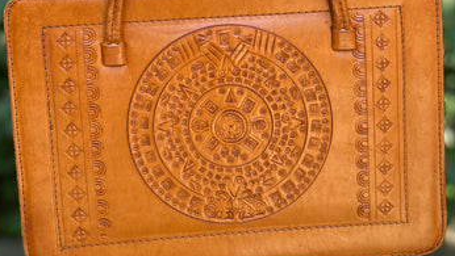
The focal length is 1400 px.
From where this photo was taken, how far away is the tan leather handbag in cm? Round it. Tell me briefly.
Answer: Roughly 100 centimetres from the viewpoint.
